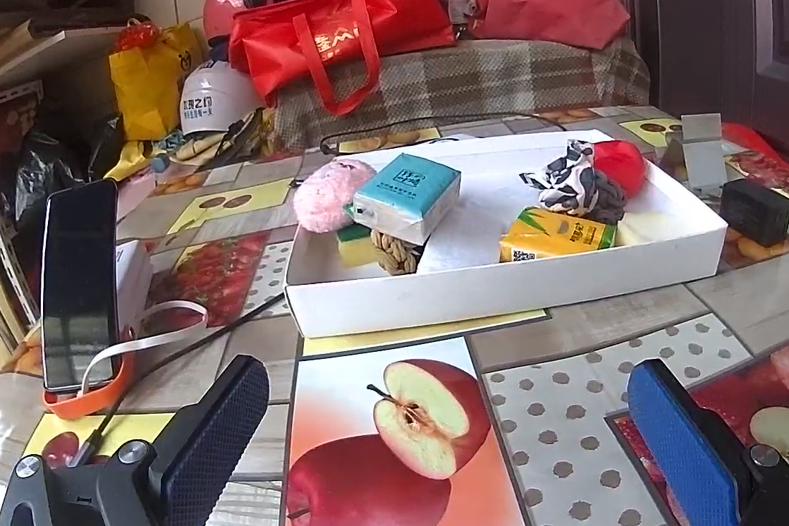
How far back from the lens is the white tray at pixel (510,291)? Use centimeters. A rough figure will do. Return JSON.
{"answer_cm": 26}

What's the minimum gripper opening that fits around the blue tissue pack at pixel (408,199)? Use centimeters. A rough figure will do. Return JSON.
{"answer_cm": 6}

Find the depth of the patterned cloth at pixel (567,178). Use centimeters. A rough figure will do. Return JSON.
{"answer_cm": 31}

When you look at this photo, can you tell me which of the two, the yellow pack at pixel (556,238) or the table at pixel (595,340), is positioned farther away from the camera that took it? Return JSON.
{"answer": "yellow pack"}

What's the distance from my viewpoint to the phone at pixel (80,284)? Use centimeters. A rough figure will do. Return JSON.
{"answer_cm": 23}

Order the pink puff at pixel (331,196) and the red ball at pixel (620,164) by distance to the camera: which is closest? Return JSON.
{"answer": "pink puff"}

